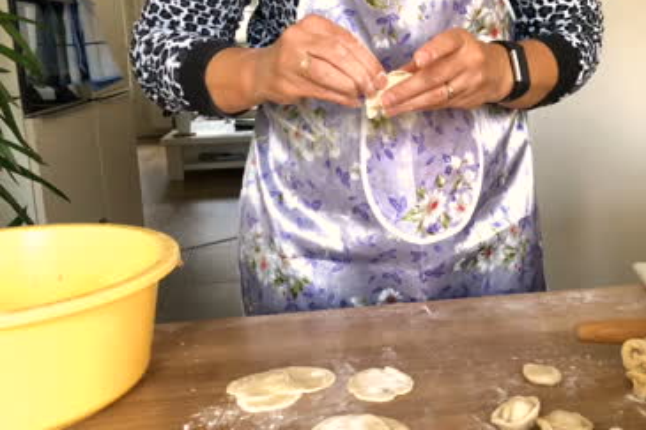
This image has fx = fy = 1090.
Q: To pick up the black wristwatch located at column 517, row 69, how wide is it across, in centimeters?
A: Approximately 2.0 cm.
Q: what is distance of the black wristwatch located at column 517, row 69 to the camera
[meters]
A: Approximately 1.366 m.
